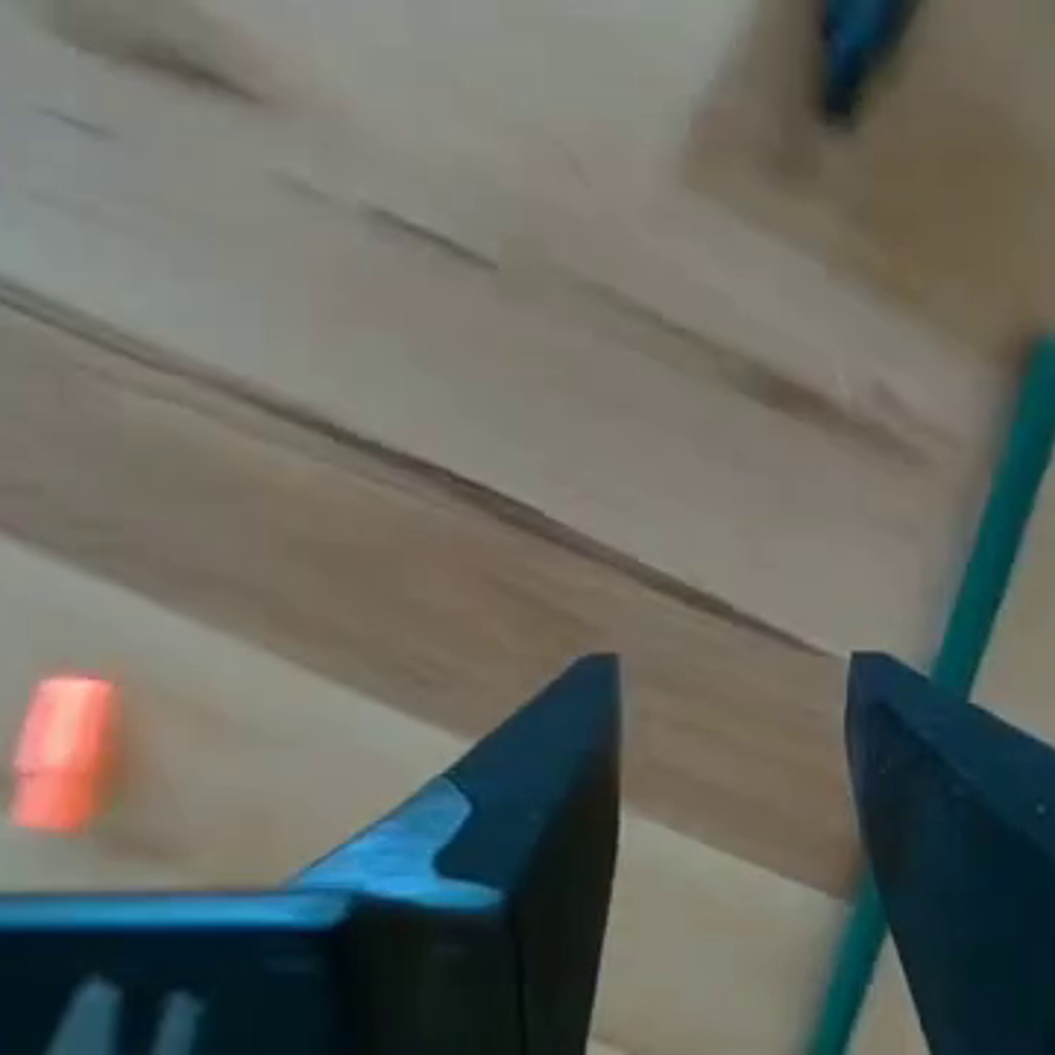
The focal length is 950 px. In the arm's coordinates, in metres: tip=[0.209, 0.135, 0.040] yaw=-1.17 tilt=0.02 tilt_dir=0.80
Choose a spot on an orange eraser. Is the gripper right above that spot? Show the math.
Orange eraser: at (68, 748)
Spot straight below the gripper: (723, 536)
Gap right in the image ≈ -0.113 m
Gap up in the image ≈ -0.038 m
Image right, in the arm's axes = (cos(yaw), sin(yaw)) = (cos(-1.17), sin(-1.17)) = (0.390, -0.921)
Image up, in the arm's axes = (-sin(yaw), cos(yaw)) = (0.921, 0.390)
Move = gap right * image right + gap up * image up = -0.113 * (0.390, -0.921) + (-0.038) * (0.921, 0.390) = (-0.079, 0.089) m
Goal = tip + move = (0.209, 0.135) + (-0.079, 0.089) = (0.130, 0.224) m
Distance to move = sqrt((-0.079)^2 + 0.089^2) = 0.119 m
Lined up (within 0.02 m)? 0.119 >= 0.02, so no
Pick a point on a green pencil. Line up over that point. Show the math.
Green pencil: at (991, 590)
Spot straight below the gripper: (723, 536)
Gap right in the image ≈ 0.047 m
Gap up in the image ≈ -0.010 m
Image right, in the arm's axes = (cos(yaw), sin(yaw)) = (cos(-1.17), sin(-1.17)) = (0.390, -0.921)
Image up, in the arm's axes = (-sin(yaw), cos(yaw)) = (0.921, 0.390)
Move = gap right * image right + gap up * image up = 0.047 * (0.390, -0.921) + (-0.010) * (0.921, 0.390) = (0.009, -0.047) m
Goal = tip + move = (0.209, 0.135) + (0.009, -0.047) = (0.218, 0.088) m
Distance to move = sqrt(0.009^2 + (-0.047)^2) = 0.048 m
Already lined up (within 0.02 m)? 0.048 >= 0.02, so no
